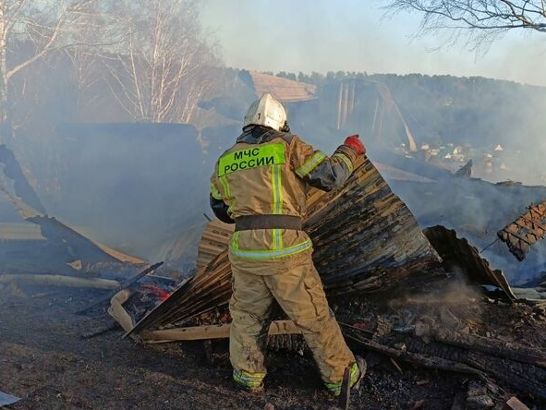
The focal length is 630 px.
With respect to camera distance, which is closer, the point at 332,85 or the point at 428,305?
the point at 428,305

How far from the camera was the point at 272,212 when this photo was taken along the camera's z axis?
411 cm

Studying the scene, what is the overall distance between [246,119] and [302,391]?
1885 millimetres

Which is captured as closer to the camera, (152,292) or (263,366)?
(263,366)

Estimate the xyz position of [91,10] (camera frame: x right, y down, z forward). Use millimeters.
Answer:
(-4834, -5200, 16539)

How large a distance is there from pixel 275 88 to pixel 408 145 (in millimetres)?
5368

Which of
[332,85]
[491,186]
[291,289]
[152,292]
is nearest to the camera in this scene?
[291,289]

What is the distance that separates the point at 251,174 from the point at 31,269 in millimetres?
4984

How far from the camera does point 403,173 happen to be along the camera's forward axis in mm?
11702

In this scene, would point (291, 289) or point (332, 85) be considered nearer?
point (291, 289)

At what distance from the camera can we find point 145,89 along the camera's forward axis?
929 inches

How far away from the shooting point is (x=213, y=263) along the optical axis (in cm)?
465

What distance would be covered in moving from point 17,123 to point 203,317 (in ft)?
50.2

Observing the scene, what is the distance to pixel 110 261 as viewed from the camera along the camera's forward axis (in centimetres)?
843

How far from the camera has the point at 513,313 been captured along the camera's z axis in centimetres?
466

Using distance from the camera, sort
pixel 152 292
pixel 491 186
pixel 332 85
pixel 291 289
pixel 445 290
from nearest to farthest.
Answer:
pixel 291 289, pixel 445 290, pixel 152 292, pixel 491 186, pixel 332 85

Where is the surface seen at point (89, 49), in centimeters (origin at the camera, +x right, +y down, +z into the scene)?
(-526, -447, 1781)

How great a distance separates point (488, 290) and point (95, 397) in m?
3.01

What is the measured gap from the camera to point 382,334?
15.2 feet

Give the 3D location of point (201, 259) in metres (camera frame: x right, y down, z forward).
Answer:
(-0.54, 0.41, 4.80)

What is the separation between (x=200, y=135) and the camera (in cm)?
1441

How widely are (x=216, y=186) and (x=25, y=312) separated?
3080mm

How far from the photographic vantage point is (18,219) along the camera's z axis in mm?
10843
